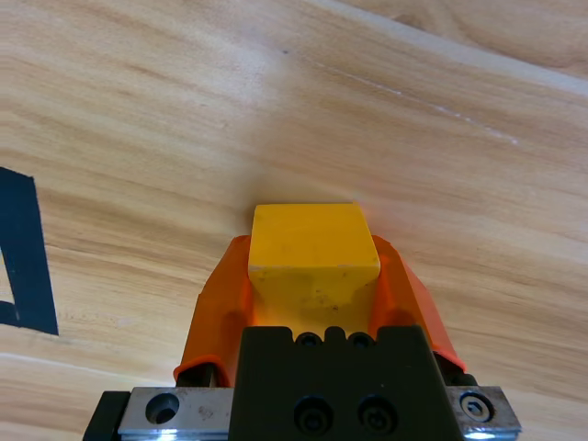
So how far away from us is the yellow cube at (314, 251) in this picture?
117 mm

If you measured straight from the point at (352, 62) to the yellow cube at (314, 251) with a ruler, what would you get?
60 mm

Does the point at (169, 77) lie beyond 60 mm of the camera? (yes/no)
yes

